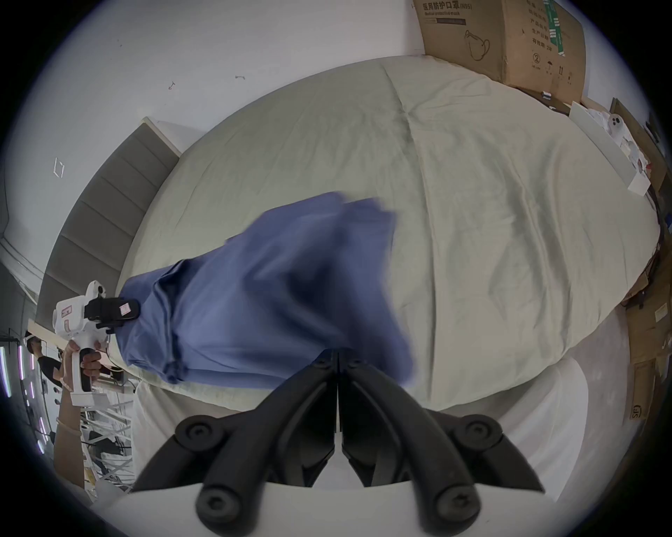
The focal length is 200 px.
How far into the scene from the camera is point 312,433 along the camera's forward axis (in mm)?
64

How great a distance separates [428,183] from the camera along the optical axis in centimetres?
18.5

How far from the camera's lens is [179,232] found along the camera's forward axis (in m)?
0.329

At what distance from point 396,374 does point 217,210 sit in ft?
1.152

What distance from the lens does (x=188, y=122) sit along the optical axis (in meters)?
0.715

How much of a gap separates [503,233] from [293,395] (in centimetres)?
20.4

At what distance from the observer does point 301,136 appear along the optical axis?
0.314 metres

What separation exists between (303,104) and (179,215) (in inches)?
16.76

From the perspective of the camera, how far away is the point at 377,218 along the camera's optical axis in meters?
0.184

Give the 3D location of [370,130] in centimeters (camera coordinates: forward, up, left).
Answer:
(25.8, 21.6, -5.4)

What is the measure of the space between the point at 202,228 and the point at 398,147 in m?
0.336

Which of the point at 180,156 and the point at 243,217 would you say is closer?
the point at 243,217

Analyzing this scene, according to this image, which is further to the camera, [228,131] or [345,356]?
[228,131]

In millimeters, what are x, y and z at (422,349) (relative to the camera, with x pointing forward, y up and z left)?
(130, -59, -64)

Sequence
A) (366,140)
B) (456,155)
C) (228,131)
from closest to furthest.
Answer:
(456,155) < (366,140) < (228,131)

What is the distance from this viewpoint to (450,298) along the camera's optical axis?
0.137 m

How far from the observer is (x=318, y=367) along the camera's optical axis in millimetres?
85

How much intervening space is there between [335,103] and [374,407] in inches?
20.42

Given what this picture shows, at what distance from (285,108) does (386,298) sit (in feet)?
1.978

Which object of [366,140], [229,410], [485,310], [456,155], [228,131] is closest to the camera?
[485,310]

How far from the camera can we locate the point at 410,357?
131mm

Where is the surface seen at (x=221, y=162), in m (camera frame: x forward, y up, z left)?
(0.403, 0.270, 0.290)

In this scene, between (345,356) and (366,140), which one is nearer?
(345,356)
